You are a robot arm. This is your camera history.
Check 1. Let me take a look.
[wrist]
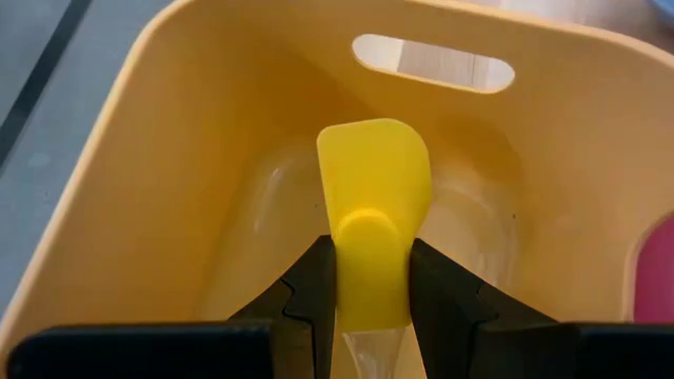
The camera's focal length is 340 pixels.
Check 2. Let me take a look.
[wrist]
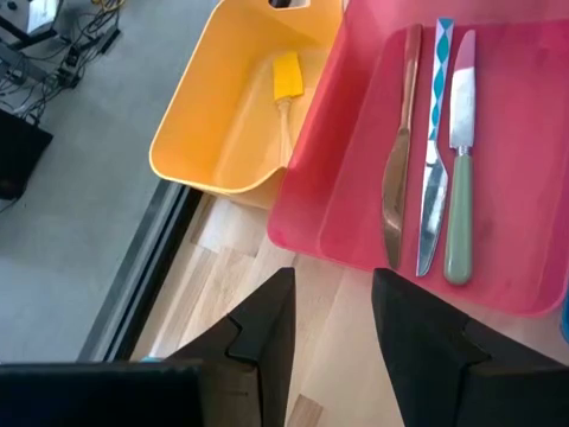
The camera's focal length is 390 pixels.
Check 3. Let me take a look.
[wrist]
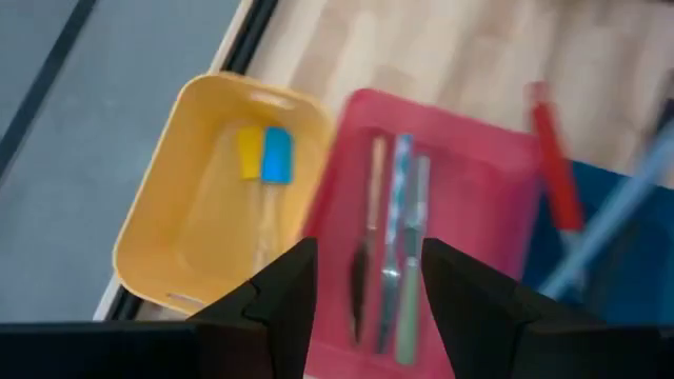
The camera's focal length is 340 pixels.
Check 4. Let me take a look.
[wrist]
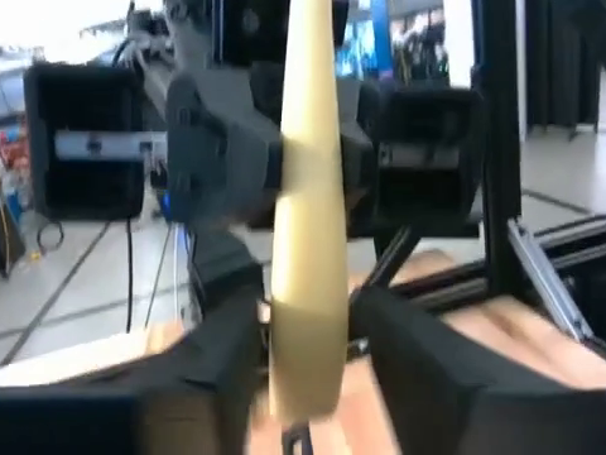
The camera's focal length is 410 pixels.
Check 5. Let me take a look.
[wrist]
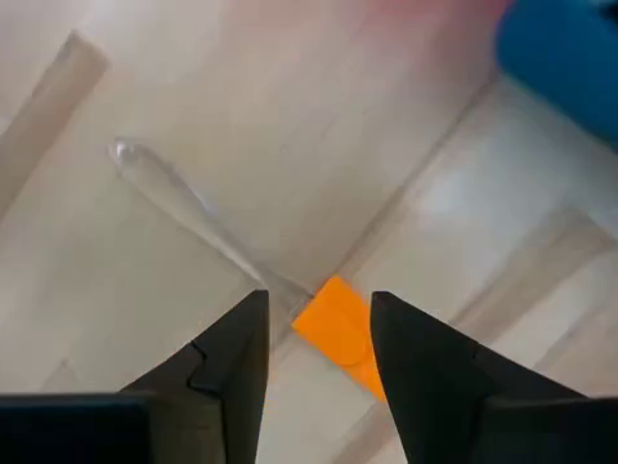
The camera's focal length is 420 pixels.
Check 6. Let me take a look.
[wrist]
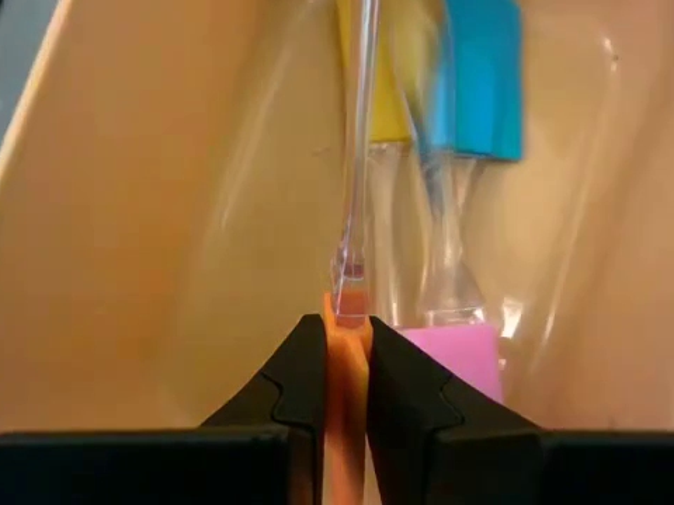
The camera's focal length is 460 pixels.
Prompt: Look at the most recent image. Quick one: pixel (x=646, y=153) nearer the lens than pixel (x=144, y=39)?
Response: no

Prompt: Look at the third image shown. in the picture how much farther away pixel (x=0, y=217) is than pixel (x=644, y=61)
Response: about 87.7 centimeters

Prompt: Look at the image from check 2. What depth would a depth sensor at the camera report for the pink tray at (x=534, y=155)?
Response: about 27.0 centimeters

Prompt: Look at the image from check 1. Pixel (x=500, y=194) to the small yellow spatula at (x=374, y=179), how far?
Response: about 7.0 centimeters

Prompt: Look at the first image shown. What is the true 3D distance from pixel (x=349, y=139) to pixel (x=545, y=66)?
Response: about 5.5 centimeters

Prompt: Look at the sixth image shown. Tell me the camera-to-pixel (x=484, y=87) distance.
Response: about 14.6 centimeters

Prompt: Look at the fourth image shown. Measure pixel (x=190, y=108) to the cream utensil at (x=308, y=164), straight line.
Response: about 6.4 centimeters

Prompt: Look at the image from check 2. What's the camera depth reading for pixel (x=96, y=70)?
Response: about 245.2 centimeters

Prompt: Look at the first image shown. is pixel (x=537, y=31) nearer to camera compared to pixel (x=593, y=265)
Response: yes

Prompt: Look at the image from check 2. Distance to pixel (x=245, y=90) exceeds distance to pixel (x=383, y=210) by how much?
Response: about 11.6 centimeters

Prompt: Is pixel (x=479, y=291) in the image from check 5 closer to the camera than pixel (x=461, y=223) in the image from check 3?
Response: yes

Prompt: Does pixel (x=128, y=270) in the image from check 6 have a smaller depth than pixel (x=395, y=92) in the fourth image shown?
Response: yes

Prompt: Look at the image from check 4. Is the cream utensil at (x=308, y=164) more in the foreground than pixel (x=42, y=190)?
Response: yes

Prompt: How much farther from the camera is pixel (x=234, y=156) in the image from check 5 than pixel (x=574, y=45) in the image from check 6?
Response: 4.3 centimeters

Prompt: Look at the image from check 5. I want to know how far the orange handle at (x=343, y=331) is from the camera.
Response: about 19.6 centimeters

